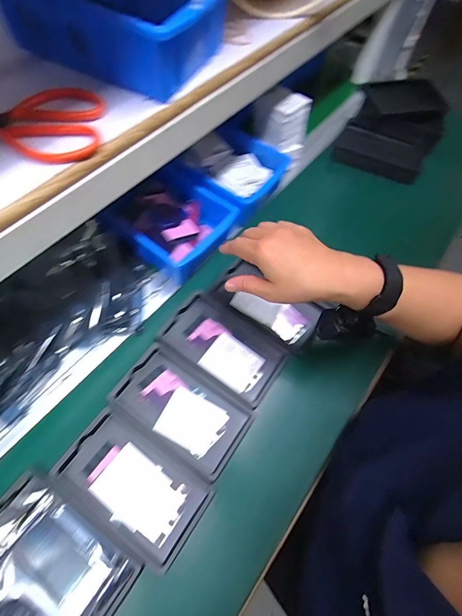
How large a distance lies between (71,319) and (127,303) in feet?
0.238

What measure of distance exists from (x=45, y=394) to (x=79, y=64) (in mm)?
364

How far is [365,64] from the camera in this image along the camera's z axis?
0.798 meters

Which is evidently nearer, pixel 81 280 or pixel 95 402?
pixel 81 280

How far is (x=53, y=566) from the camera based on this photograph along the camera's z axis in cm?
32.8

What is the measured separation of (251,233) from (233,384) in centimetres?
18.8

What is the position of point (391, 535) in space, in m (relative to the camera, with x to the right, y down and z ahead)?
(0.113, 0.160, 0.235)

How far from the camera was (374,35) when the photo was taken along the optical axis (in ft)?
2.317

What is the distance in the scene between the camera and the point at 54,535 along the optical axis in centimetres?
34.0

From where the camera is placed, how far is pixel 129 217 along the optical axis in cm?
46.6

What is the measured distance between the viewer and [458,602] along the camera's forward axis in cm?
18.8

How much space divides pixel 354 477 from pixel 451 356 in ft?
0.502

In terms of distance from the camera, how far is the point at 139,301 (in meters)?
0.473

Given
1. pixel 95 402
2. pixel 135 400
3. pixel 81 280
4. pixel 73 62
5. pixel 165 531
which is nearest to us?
pixel 73 62

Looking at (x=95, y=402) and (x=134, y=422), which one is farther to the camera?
(x=95, y=402)

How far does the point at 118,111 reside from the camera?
0.340 meters

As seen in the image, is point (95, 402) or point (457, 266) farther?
point (457, 266)

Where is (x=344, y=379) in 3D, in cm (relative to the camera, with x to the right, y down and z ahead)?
(15.4, 9.7, 45.1)

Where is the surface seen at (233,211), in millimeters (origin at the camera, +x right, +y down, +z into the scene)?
(3, -141, 488)

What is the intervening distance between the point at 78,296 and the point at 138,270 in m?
0.093

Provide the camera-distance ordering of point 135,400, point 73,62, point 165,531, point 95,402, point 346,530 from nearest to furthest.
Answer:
point 346,530 < point 73,62 < point 165,531 < point 135,400 < point 95,402

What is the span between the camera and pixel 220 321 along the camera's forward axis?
1.532 feet

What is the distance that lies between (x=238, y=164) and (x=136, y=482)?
0.495m
